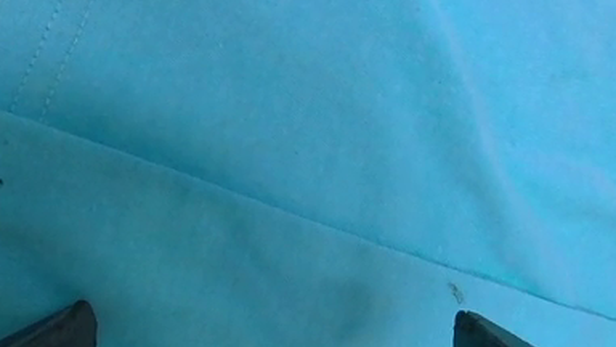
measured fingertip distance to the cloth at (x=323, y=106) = 6 cm
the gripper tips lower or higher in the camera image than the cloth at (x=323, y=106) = lower
